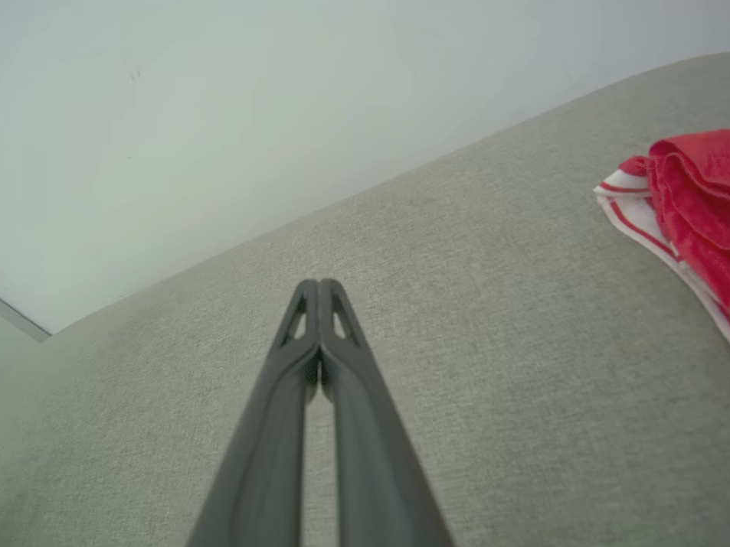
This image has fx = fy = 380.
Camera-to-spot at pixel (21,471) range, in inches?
I'd say 12.5 inches.
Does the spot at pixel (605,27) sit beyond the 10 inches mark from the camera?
Yes
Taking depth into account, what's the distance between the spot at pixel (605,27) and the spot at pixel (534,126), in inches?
My estimate is 9.8 inches.
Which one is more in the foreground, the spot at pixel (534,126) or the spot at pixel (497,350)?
The spot at pixel (497,350) is nearer the lens.
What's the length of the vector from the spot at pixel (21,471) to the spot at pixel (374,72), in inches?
24.9 inches
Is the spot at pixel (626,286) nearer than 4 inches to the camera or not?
No
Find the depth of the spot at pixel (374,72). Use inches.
21.0 inches, roughly.
